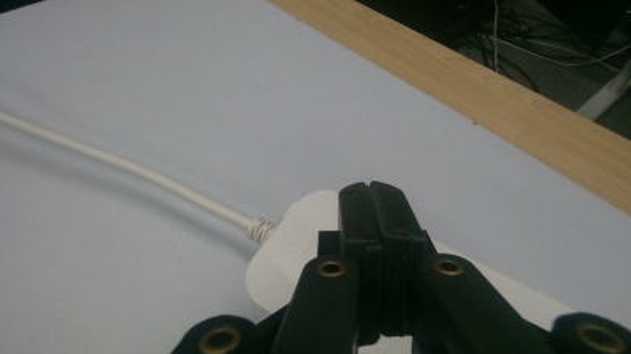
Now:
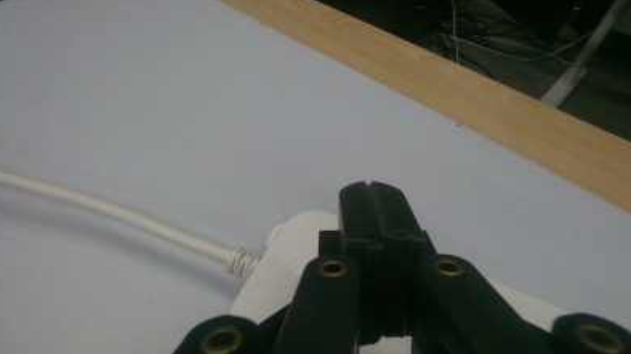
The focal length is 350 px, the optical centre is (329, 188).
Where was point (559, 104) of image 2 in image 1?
[601, 113]
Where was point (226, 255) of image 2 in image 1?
[247, 223]
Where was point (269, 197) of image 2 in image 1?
[290, 179]
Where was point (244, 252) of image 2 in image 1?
[263, 221]
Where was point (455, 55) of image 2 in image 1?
[494, 57]
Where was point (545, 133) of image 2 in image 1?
[563, 138]
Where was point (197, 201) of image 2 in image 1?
[226, 177]
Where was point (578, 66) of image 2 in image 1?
[627, 74]
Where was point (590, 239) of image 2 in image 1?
[590, 240]
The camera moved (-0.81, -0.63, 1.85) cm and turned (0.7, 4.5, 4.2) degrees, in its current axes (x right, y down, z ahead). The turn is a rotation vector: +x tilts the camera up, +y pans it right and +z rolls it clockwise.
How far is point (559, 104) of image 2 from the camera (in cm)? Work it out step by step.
In image 1: (601, 113)
Lens distortion: small
With the camera's turn undone = (601, 113) rotated by (-0.7, -4.5, -4.2) degrees = (553, 104)
Shift in x = 553 - 559 = -6 px, too small to triangulate
Estimated depth ≈ 127.7 cm
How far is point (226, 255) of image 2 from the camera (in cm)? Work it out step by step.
In image 1: (247, 223)
Lens distortion: small
With the camera's turn undone = (247, 223) rotated by (-0.7, -4.5, -4.2) degrees = (220, 235)
Shift in y = 235 - 255 = -20 px
Pixels from centre = 235 - 188 = 47 px
Depth = (focal length · move down - pixels from centre · move ahead) / shift = (350 · (-0.63) - 47 · 1.85) / (-20) = (-220.5 - 86.95) / (-20) = -307.45 / (-20) = 15.4 cm
